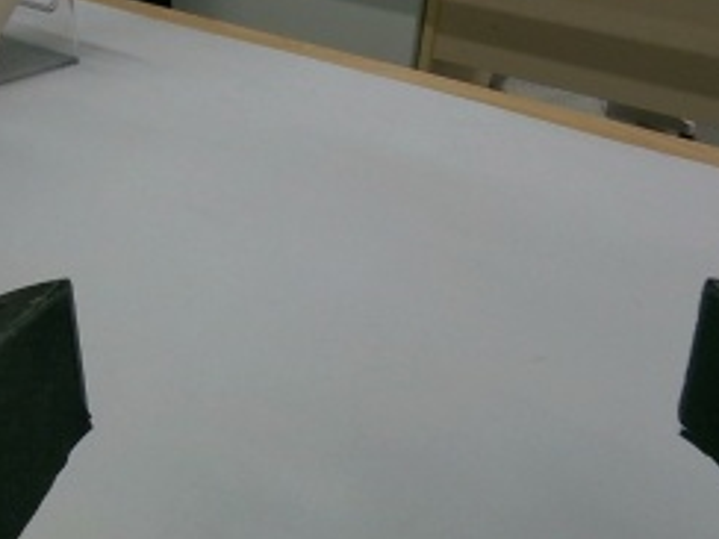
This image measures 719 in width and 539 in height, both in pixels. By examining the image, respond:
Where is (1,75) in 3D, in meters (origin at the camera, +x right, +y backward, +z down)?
(-0.218, -0.375, -0.118)

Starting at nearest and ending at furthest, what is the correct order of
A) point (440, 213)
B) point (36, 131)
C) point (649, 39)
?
point (440, 213) → point (36, 131) → point (649, 39)

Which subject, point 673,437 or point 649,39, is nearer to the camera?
point 673,437

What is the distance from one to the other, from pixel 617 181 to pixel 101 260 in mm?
259

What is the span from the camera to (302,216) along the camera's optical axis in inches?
11.19

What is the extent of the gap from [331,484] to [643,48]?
4.503ft

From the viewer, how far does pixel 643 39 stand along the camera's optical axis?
1302 mm

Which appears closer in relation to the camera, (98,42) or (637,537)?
(637,537)

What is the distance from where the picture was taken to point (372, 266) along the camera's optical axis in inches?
10.16

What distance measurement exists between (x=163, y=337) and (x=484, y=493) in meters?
0.113

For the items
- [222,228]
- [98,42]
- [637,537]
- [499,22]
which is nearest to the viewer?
[637,537]

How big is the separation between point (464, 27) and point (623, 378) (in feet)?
4.537

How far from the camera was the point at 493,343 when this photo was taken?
0.227 metres

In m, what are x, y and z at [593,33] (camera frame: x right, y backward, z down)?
(0.481, -1.338, -0.487)

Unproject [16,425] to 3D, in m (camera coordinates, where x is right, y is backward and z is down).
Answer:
(-0.041, -0.074, 0.019)

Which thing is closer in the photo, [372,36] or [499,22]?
[499,22]

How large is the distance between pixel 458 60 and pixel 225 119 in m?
1.248

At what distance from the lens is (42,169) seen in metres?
0.298

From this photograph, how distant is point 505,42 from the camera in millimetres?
1435

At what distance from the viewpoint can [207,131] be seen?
1.154ft

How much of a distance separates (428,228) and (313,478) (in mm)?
142

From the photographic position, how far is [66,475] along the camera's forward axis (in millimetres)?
165

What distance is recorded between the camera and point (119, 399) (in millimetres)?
189
